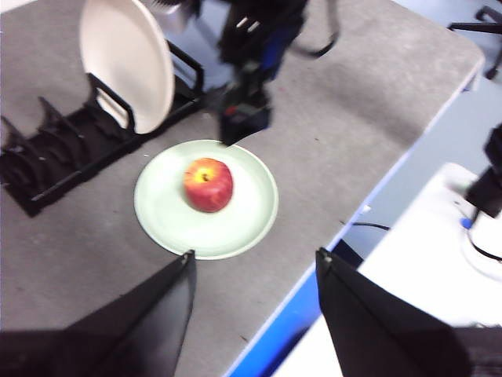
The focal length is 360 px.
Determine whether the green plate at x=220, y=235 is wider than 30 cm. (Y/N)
N
